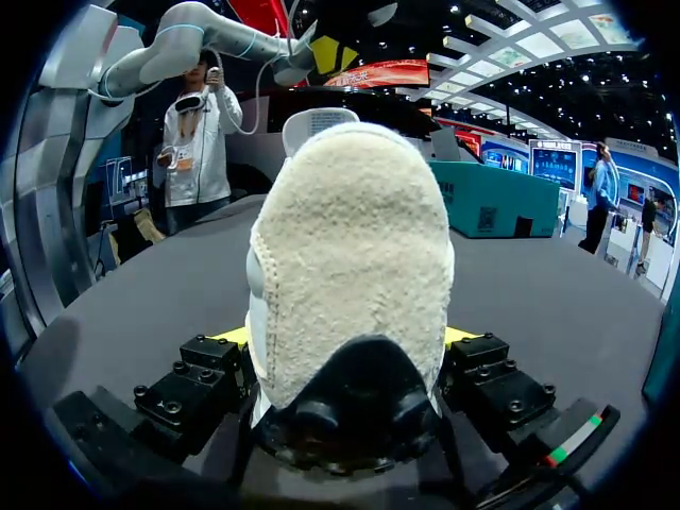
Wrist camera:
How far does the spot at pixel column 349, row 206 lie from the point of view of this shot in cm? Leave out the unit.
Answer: 5.8
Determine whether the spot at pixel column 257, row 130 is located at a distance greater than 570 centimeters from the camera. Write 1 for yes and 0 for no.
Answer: 0
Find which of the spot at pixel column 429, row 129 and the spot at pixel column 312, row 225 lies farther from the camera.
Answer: spot at pixel column 429, row 129
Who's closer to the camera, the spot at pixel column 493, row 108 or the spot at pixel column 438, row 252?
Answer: spot at pixel column 438, row 252
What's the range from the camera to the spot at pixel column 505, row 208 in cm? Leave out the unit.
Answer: 35.7
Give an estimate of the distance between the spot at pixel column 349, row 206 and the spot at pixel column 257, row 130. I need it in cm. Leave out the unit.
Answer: 282.8
